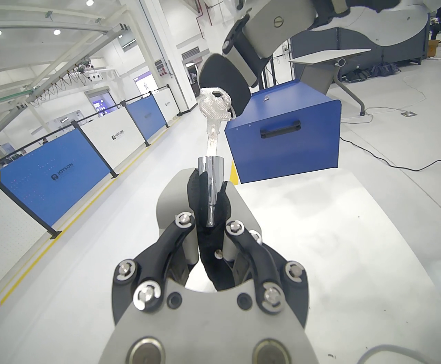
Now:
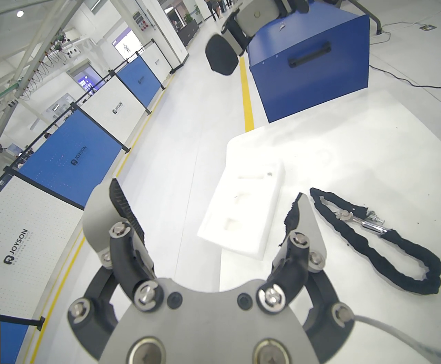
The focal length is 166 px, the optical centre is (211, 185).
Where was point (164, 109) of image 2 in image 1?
[162, 144]
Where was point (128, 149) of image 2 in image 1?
[116, 175]
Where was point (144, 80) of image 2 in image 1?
[150, 116]
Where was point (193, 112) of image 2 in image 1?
[187, 153]
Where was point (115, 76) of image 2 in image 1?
[124, 107]
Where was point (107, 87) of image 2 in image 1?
[113, 115]
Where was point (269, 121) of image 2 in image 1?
[241, 182]
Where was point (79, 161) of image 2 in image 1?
[60, 177]
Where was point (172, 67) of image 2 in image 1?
[180, 110]
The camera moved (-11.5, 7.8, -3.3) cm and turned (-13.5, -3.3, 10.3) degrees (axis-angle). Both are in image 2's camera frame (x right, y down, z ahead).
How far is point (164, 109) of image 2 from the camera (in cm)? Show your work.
Match in image 1: (162, 144)
Lens distortion: small
With the camera's turn undone = (162, 144) rotated by (13.5, 3.3, -10.3) degrees = (158, 110)
Shift in x = 158 - 164 = -6 px, too small to triangulate
Depth ≈ 377.6 cm
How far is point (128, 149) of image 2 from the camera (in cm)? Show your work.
Match in image 1: (116, 175)
Lens distortion: small
With the camera's turn undone = (116, 175) rotated by (13.5, 3.3, -10.3) degrees = (122, 152)
Shift in x = 122 - 128 = -6 px, too small to triangulate
Depth ≈ 332.5 cm
